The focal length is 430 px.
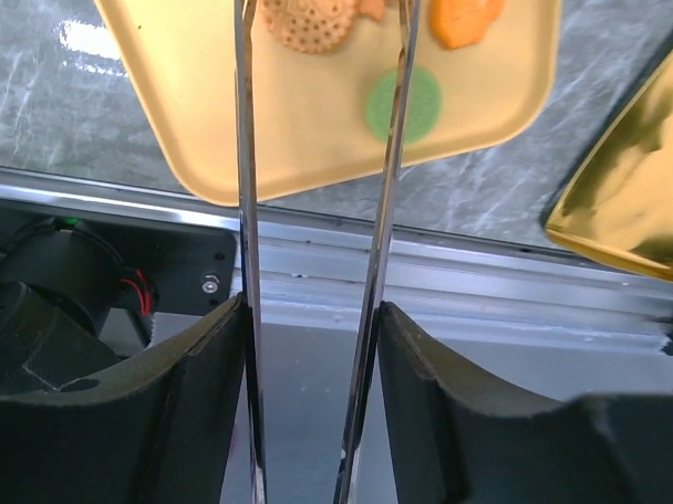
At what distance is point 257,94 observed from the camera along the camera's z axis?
237 millimetres

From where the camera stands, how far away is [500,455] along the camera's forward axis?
0.049m

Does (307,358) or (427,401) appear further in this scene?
(307,358)

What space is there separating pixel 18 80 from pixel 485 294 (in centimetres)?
33.7

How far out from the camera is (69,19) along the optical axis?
20.8 cm

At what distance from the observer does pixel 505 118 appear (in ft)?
0.862

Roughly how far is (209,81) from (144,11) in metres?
0.042

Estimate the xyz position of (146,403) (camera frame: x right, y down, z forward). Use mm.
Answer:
(-30, 24, 68)

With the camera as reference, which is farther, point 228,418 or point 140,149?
point 140,149

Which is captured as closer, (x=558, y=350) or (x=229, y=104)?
(x=229, y=104)

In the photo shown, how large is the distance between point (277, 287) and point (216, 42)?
0.545 ft

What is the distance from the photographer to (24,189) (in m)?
0.252

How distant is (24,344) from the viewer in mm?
163

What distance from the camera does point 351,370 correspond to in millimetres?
364

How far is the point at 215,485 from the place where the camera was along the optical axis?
10.8 centimetres

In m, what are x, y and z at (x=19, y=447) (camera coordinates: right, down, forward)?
(-0.034, 0.021, 0.045)

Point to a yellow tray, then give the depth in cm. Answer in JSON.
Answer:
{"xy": [310, 133], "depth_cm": 25.3}

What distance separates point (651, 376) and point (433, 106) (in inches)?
15.76
